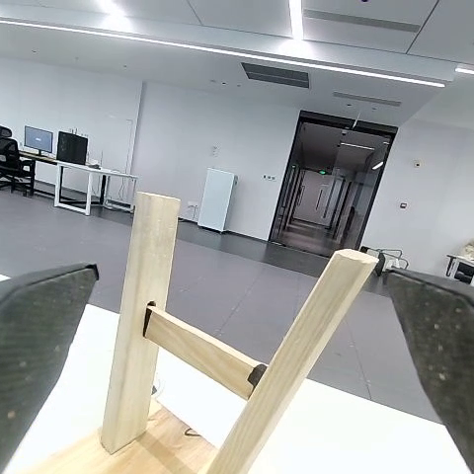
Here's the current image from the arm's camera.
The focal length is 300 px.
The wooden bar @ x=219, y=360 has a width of 3 centimetres.
